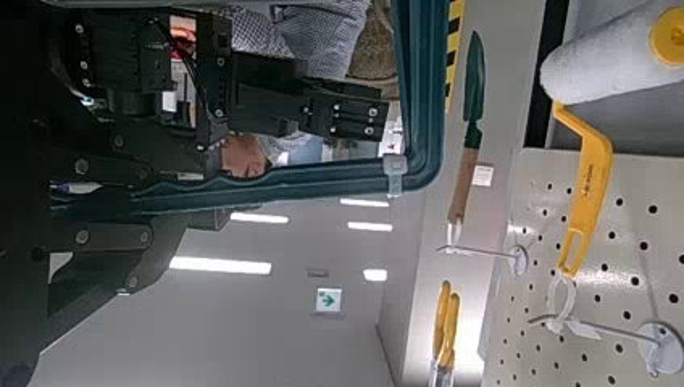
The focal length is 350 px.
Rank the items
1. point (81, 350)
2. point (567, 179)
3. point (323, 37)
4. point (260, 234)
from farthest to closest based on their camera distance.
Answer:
point (260, 234) > point (81, 350) > point (323, 37) > point (567, 179)

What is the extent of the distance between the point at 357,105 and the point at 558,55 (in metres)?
0.136

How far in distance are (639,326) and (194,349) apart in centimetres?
301.9

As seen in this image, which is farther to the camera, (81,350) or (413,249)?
(81,350)

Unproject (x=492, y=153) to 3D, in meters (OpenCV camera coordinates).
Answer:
(0.900, -0.265, 2.117)

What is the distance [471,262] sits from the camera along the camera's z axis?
203.1 cm

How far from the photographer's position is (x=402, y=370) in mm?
2326

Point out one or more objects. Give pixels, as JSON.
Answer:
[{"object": "crate", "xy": [423, 97]}]

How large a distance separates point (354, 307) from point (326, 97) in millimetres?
3064

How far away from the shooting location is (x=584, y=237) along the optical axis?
221 mm

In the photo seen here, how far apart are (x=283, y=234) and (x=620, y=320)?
3507 mm

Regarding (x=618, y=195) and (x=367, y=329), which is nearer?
(x=618, y=195)

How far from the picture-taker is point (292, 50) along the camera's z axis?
1.106 m

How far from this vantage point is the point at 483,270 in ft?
6.596

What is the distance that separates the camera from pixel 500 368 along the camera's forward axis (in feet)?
1.456

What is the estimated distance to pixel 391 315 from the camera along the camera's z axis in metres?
2.740

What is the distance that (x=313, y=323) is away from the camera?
2965 millimetres

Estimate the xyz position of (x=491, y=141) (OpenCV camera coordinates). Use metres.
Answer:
(0.882, -0.341, 2.097)
